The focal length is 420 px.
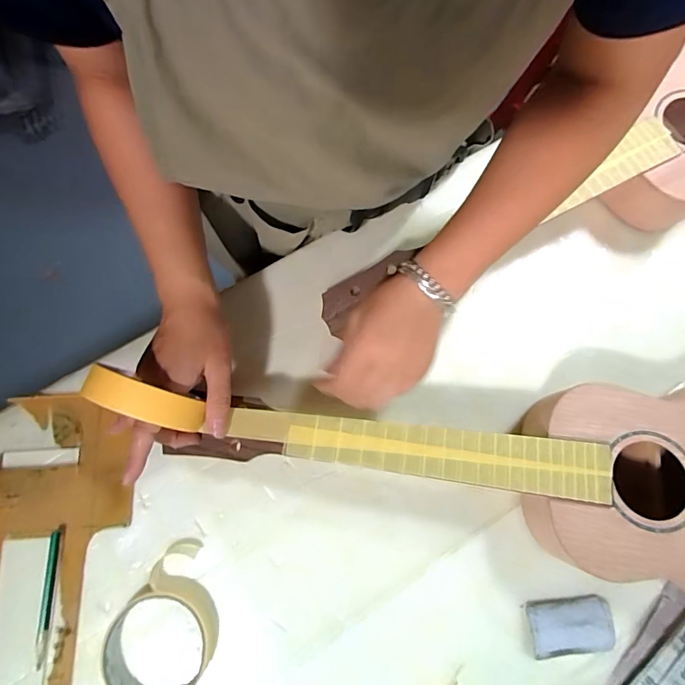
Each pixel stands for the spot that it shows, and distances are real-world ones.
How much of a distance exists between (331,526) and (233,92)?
344 mm

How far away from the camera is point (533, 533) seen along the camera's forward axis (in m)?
0.37

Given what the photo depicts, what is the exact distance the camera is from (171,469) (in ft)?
1.30

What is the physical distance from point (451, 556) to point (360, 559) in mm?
82

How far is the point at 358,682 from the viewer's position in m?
0.36

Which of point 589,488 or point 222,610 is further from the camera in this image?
point 222,610

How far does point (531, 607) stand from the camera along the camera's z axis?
0.37 metres

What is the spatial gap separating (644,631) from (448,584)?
17.3 cm

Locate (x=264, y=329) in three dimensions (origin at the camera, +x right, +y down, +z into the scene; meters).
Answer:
(-0.078, -0.013, 0.427)

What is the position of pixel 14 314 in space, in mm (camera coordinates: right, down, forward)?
(-1156, -98, 1513)

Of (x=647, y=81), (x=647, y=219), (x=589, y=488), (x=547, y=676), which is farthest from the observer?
(x=647, y=219)

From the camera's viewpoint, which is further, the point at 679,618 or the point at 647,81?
the point at 679,618

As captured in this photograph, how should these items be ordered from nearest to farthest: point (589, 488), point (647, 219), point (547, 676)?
point (589, 488) → point (547, 676) → point (647, 219)

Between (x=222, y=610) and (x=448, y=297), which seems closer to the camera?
(x=448, y=297)

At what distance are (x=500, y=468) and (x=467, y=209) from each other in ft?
0.68

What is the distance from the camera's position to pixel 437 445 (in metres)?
0.34

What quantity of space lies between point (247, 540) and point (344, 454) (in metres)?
0.13

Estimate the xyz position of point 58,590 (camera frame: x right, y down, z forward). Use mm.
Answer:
(-241, 211, 370)

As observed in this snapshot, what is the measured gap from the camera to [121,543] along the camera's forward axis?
37.8 cm

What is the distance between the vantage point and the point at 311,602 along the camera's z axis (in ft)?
1.21

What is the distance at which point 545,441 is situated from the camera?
1.107 ft

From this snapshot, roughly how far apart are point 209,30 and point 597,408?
36.6 cm

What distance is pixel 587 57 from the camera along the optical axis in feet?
0.91
